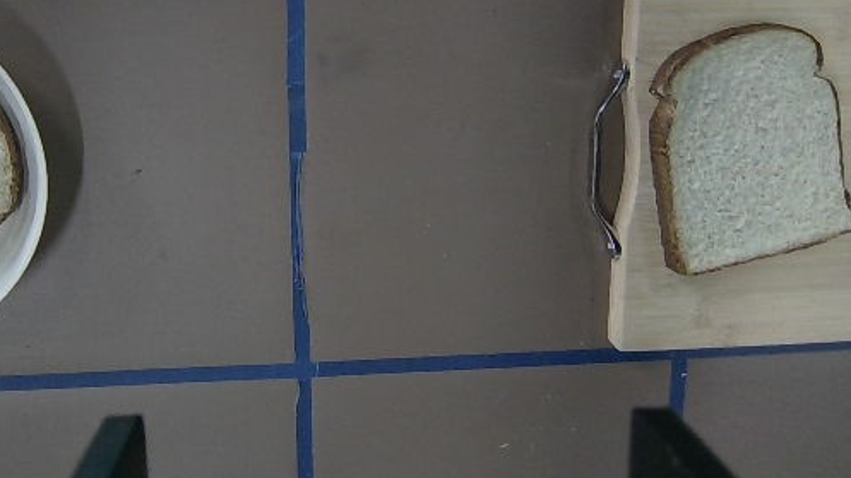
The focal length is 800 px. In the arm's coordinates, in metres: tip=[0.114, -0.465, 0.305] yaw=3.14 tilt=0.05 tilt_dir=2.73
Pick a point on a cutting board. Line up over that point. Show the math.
Cutting board: pixel (805, 295)
Where the gripper would land: (319, 172)
Gap right in the image ≈ 0.293 m
Gap up in the image ≈ -0.084 m
Image right, in the arm's axes = (cos(yaw), sin(yaw)) = (cos(3.14), sin(3.14)) = (-1.000, 0.002)
Image up, in the arm's axes = (-sin(yaw), cos(yaw)) = (-0.002, -1.000)
Move = gap right × image right + gap up × image up = 0.293 × (-1.000, 0.002) + (-0.084) × (-0.002, -1.000) = (-0.293, 0.085) m
New position = tip + move = (0.114, -0.465) + (-0.293, 0.085) = (-0.179, -0.380) m
Distance to move = √((-0.293)² + 0.085²) = 0.305 m
Already lined up (within 0.02 m)? 0.305 ≥ 0.02, so no
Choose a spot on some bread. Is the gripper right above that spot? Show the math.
Bread: pixel (743, 134)
Where the gripper would land: (319, 172)
Gap right in the image ≈ 0.239 m
Gap up in the image ≈ 0.018 m
Image right, in the arm's axes = (cos(yaw), sin(yaw)) = (cos(3.14), sin(3.14)) = (-1.000, 0.002)
Image up, in the arm's axes = (-sin(yaw), cos(yaw)) = (-0.002, -1.000)
Move = gap right × image right + gap up × image up = 0.239 × (-1.000, 0.002) + 0.018 × (-0.002, -1.000) = (-0.239, -0.018) m
New position = tip + move = (0.114, -0.465) + (-0.239, -0.018) = (-0.125, -0.483) m
Distance to move = √((-0.239)² + (-0.018)²) = 0.240 m
Lined up (within 0.02 m)? 0.240 ≥ 0.02, so no
